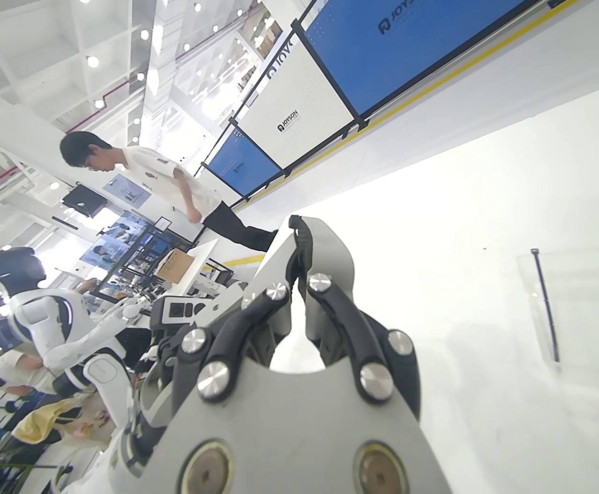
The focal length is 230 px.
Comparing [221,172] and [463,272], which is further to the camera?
[221,172]

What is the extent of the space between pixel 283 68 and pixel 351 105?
0.800m

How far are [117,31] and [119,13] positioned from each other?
237 mm

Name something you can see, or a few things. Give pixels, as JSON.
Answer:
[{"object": "thin black zip tie", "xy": [547, 304]}, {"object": "clear sheet", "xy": [528, 285]}]

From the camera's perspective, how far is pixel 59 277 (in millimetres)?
3830

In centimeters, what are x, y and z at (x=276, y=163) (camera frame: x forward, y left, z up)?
(322.2, 37.2, 111.1)

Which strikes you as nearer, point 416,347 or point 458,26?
point 416,347

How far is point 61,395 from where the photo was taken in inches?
55.37

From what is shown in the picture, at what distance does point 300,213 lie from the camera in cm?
69.9

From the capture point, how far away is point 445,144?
4.383ft

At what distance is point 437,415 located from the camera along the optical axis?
202 mm

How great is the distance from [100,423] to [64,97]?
4.570 m

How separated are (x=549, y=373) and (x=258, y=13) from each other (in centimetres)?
611.0

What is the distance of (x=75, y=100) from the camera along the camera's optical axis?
3.402m

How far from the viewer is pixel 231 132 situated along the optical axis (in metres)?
3.005

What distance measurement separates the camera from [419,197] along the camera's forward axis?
374 millimetres

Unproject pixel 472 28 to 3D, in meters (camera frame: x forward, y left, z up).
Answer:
(1.558, -1.274, 1.554)

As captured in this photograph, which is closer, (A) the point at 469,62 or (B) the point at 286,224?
(B) the point at 286,224
